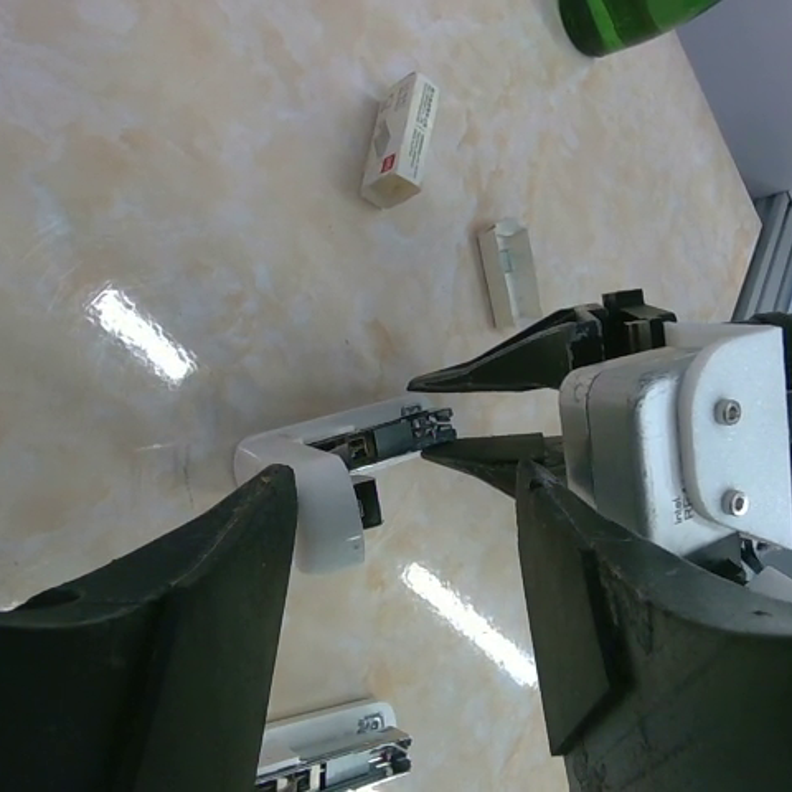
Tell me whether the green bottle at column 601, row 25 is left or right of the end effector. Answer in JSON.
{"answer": "right"}

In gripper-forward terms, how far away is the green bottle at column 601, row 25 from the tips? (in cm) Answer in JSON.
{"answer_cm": 38.0}

